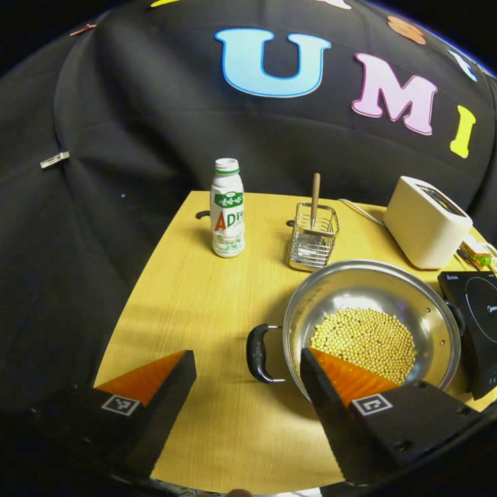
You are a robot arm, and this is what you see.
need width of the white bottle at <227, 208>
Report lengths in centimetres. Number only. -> 5.6
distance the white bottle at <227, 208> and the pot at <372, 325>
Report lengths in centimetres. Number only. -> 32.0
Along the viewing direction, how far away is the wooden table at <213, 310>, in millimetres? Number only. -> 333
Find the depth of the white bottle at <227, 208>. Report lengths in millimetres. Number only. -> 352
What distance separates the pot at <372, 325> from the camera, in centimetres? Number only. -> 30.7
